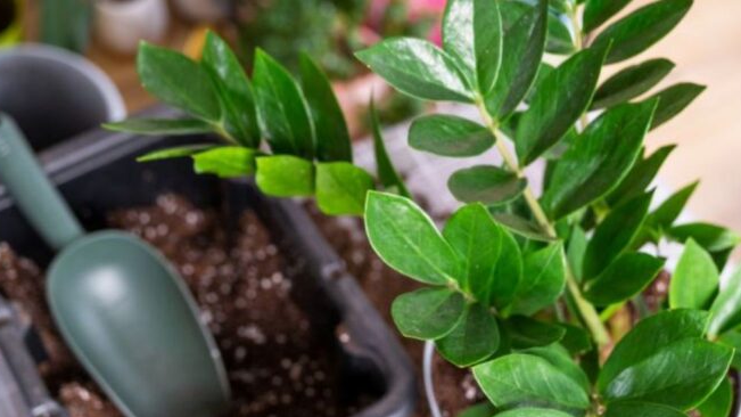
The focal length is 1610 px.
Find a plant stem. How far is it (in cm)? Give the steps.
Location: (548, 230)
Opposite edges: (479, 98), (604, 344)
Span in pixels = √((604 − 479)² + (344 − 98)²) = 276 px
Physical span ≈ 13.6 cm
Depth = focal length × physical span / span in pixels = 1610 × 13.6 / 276 = 79.3 cm
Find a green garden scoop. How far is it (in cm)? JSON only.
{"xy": [116, 307], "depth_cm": 99.5}
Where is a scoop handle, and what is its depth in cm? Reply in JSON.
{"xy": [24, 179], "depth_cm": 94.8}
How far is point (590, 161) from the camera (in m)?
0.726
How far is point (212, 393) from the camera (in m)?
0.978
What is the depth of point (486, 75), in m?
0.706
